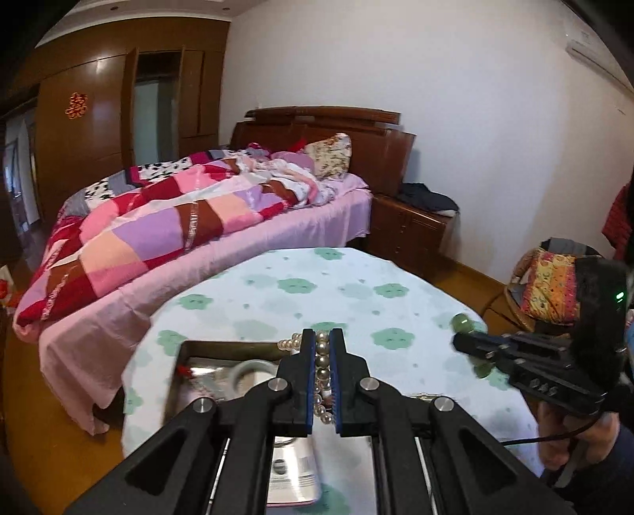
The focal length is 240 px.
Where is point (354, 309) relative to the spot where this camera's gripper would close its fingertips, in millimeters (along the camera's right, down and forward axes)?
(60, 29, 288)

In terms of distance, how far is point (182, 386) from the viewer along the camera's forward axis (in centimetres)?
25.2

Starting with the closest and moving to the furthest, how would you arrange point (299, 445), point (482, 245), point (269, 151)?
point (299, 445) → point (482, 245) → point (269, 151)

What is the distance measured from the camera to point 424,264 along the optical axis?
1.475 meters

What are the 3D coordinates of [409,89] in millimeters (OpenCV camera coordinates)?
(664, -1354, 1331)

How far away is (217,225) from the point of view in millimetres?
876

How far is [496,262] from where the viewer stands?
1470 millimetres

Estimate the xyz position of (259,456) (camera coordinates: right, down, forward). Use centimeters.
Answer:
(-1.5, 4.8, 4.9)

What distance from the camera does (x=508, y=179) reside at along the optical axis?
1.190 m

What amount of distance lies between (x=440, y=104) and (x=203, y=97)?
2.894 metres

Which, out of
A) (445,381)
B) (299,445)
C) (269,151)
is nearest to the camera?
(299,445)

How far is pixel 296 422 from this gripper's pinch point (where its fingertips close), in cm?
6.6

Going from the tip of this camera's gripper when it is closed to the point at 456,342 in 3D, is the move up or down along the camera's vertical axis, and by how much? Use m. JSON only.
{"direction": "down", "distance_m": 0.025}

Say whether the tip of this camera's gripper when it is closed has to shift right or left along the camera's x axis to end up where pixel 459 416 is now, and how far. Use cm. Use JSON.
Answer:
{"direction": "right", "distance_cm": 4.4}

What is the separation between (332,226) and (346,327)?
0.986 m

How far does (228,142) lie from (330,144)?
200.0 cm

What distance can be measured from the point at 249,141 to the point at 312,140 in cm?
89.5

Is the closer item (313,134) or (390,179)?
(390,179)

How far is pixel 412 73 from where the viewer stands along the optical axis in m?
1.253

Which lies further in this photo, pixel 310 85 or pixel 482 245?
pixel 310 85

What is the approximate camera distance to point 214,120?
270.5cm

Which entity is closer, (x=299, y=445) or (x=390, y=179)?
(x=299, y=445)

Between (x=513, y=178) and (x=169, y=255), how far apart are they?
1970 mm

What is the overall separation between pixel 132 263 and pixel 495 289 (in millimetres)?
2172

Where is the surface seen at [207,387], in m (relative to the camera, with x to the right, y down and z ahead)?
(-0.140, 0.143, 0.257)

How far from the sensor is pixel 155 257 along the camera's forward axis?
68.6 centimetres

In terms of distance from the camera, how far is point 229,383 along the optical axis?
26.2 cm
